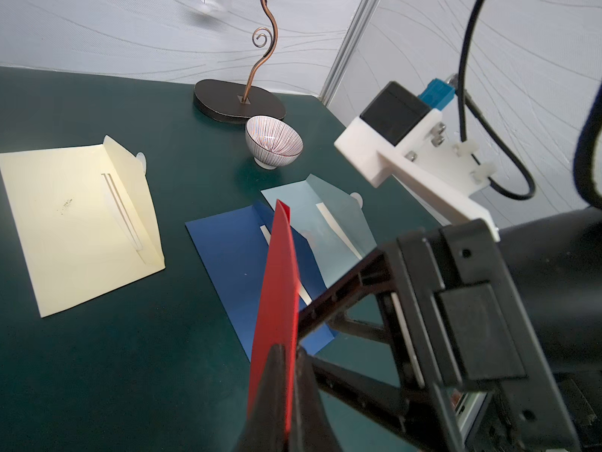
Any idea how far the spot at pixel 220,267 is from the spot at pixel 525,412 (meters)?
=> 0.296 m
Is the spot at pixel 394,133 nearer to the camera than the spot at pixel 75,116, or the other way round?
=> the spot at pixel 394,133
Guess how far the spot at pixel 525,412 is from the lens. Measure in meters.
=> 0.078 m
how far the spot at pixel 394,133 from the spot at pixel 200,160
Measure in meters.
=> 0.370 m
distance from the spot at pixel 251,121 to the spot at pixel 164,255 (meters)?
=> 0.274 m
